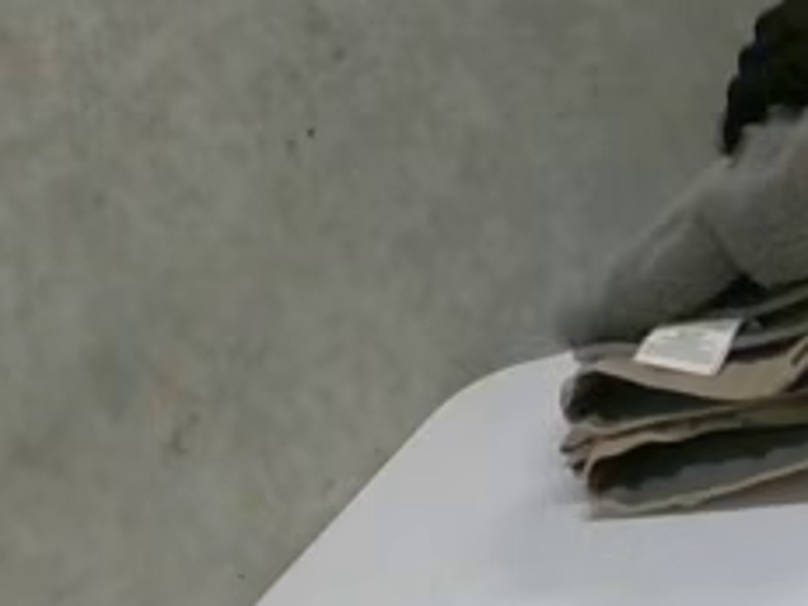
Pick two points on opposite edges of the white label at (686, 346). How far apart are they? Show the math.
Real size ≈ 4.3 cm
Edge pixels: (641, 346), (732, 346)
Size in pixels = 732 - 641 = 91 px
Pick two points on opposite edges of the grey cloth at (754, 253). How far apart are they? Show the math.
Real size ≈ 7.1 cm
Edge pixels: (731, 155), (767, 308)
Size in pixels = sqrt((767 - 731)^2 + (308 - 155)^2) = 157 px
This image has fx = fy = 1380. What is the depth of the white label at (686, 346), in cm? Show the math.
Distance = focal length * real size / size in pixels = 1380 * 4.3 / 91 = 65.2 cm
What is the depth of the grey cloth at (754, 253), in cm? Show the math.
Distance = focal length * real size / size in pixels = 1380 * 7.1 / 157 = 62.4 cm
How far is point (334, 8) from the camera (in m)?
0.997
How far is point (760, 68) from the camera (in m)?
0.638
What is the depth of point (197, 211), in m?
0.861
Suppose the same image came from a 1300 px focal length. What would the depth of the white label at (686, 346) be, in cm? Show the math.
Distance = focal length * real size / size in pixels = 1300 * 4.3 / 91 = 61.4 cm
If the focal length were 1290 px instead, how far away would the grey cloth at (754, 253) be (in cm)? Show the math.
Distance = focal length * real size / size in pixels = 1290 * 7.1 / 157 = 58.3 cm
